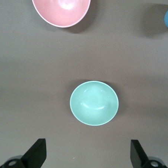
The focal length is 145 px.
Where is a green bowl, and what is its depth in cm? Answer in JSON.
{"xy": [93, 103], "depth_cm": 45.4}
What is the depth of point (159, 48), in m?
0.40
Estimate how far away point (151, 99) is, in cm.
44.8
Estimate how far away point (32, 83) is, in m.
0.45
